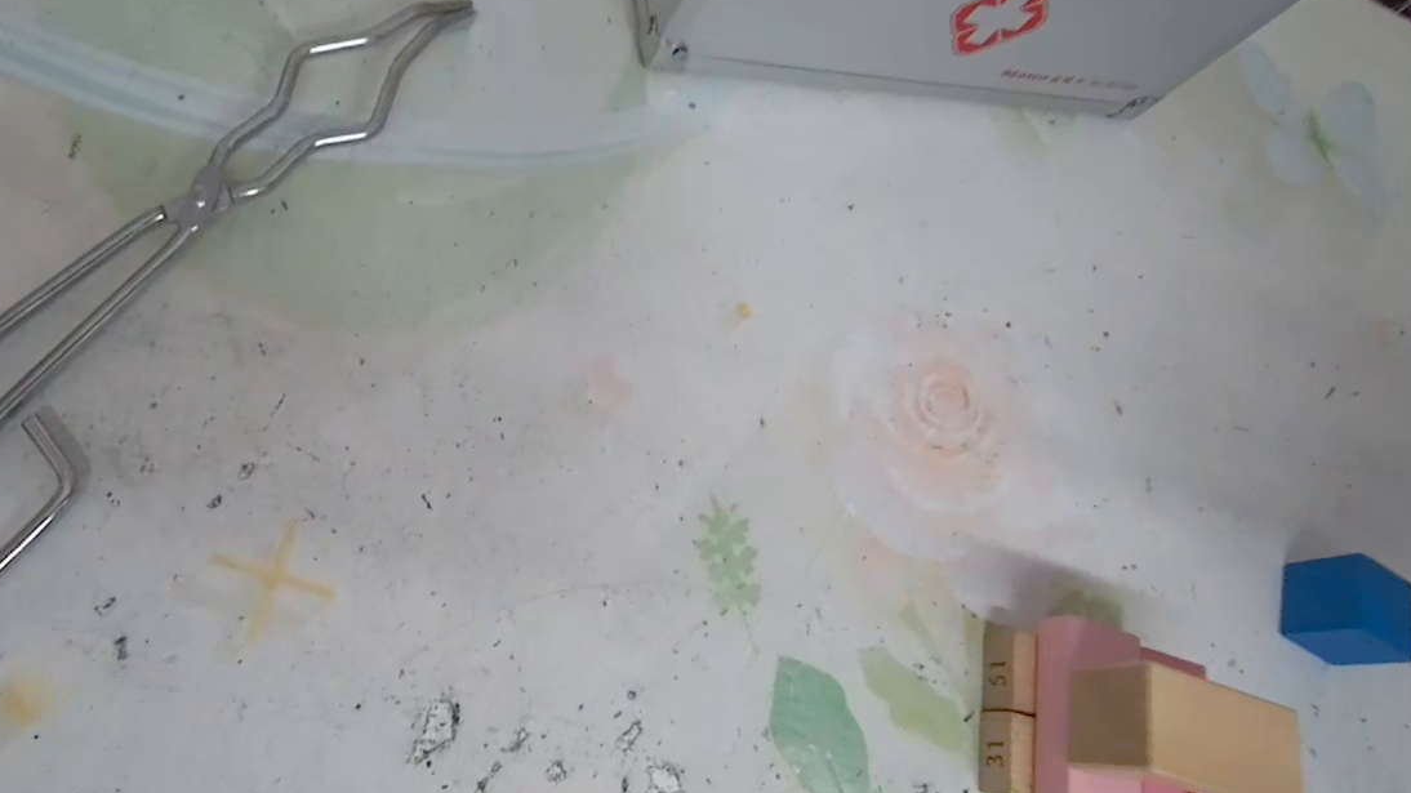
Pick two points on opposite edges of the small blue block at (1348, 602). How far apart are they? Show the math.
Real size ≈ 4.2 cm
Edge pixels: (1348, 555), (1348, 665)
Size in pixels = 665 - 555 = 110 px
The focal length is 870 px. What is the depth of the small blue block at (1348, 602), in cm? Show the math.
Distance from the camera = focal length · real size / size in pixels = 870 · 4.2 / 110 = 33.2 cm
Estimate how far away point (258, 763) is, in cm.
22.7
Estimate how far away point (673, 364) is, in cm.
29.7
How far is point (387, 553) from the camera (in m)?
0.251
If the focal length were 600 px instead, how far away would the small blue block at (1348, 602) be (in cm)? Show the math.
Distance from the camera = focal length · real size / size in pixels = 600 · 4.2 / 110 = 22.9 cm
